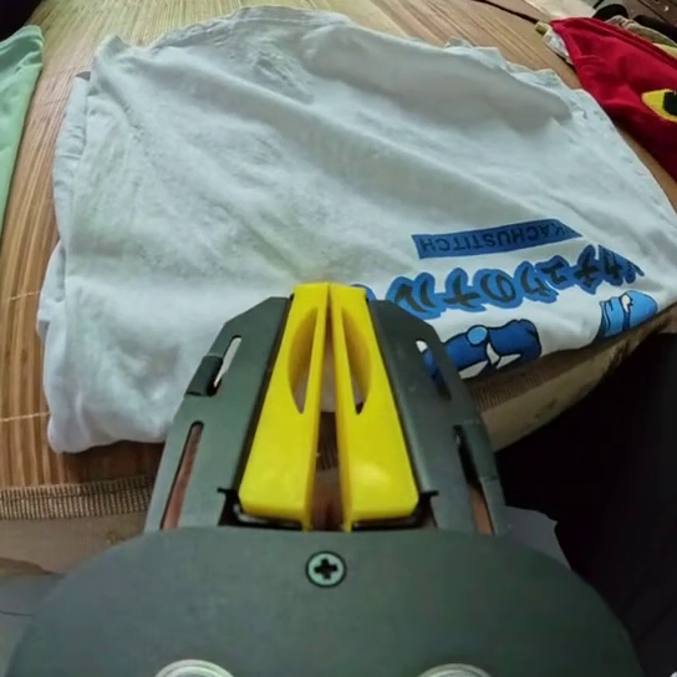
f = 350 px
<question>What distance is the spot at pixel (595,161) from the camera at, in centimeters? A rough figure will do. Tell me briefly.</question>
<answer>The spot at pixel (595,161) appears at a camera distance of 33 cm.</answer>
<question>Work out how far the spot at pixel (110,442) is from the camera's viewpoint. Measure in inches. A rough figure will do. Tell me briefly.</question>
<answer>From the viewpoint of this photo, the spot at pixel (110,442) is 6 in away.</answer>
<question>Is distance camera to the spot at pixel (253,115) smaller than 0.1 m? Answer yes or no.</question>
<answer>no</answer>
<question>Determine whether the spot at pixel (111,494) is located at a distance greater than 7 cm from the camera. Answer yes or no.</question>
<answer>yes</answer>
